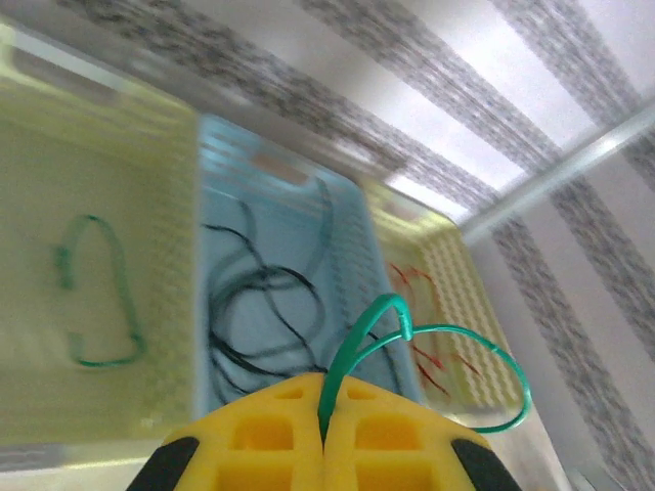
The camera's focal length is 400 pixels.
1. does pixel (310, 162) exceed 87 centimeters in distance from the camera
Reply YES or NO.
NO
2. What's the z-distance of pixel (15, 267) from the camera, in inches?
Somewhere near 11.1 inches.
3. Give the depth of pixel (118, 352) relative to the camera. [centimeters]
Somewhere near 29.4 centimeters.
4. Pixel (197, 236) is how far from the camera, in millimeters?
Roughly 296 millimeters.
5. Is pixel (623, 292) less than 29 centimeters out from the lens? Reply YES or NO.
NO
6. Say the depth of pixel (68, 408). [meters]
0.257 meters.
